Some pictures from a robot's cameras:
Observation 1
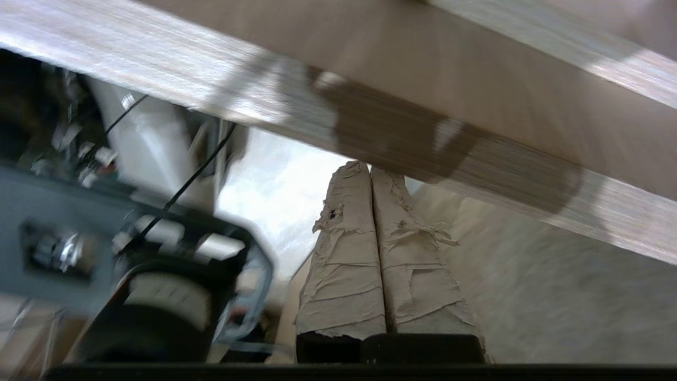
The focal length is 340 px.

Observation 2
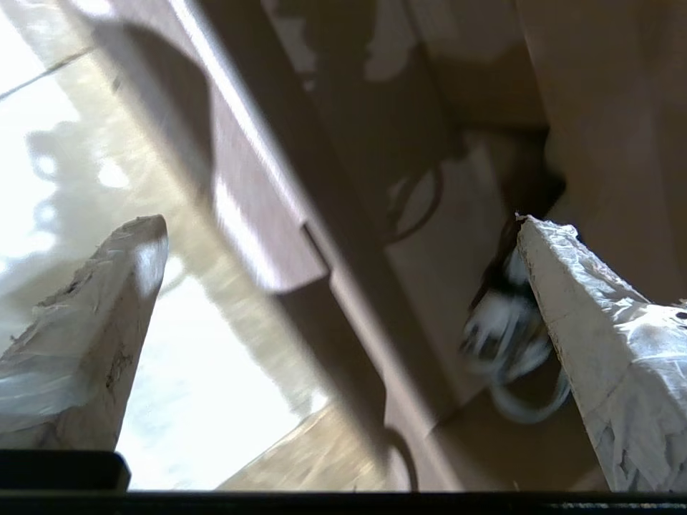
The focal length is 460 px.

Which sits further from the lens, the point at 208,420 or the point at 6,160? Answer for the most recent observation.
the point at 208,420
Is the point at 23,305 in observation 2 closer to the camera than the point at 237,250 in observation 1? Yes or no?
no
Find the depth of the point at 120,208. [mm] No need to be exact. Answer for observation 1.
293 mm
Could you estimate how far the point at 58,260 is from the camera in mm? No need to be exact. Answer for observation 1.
320 mm
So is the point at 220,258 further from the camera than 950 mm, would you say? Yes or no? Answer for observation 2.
no
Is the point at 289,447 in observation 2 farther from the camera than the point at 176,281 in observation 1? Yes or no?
yes
